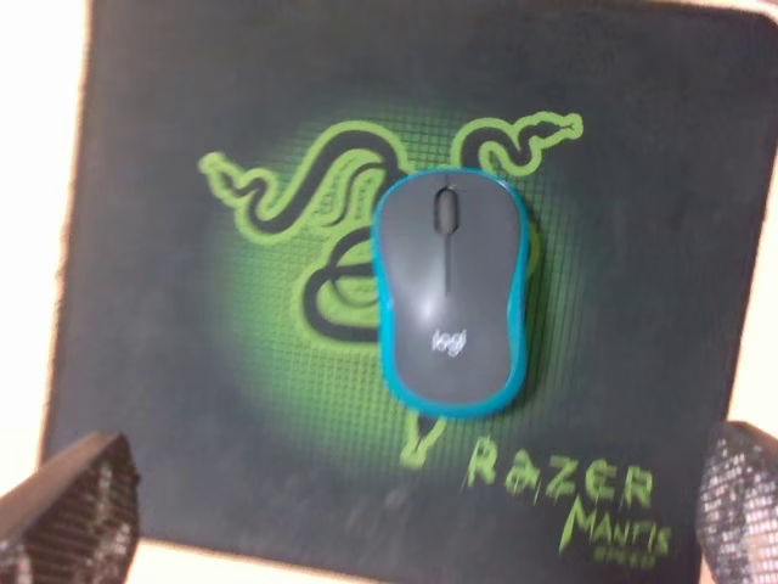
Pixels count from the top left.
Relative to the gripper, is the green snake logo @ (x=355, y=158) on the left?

Yes.

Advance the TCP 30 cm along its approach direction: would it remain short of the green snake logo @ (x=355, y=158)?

No.

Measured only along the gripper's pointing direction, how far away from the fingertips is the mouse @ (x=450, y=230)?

Around 16.1 cm to go.

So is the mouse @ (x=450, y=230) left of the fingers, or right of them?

The answer is right.

